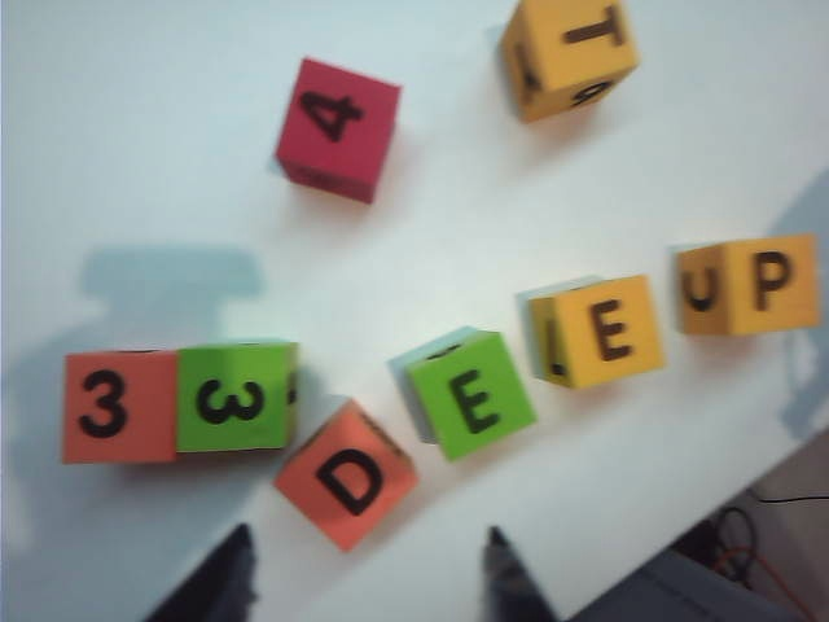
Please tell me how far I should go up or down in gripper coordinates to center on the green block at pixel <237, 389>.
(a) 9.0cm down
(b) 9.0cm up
(a)
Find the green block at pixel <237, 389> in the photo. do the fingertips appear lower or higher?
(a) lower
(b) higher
(a)
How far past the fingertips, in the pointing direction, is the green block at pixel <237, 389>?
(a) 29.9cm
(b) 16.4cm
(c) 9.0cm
(b)
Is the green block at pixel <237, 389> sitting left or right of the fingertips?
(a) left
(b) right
(a)
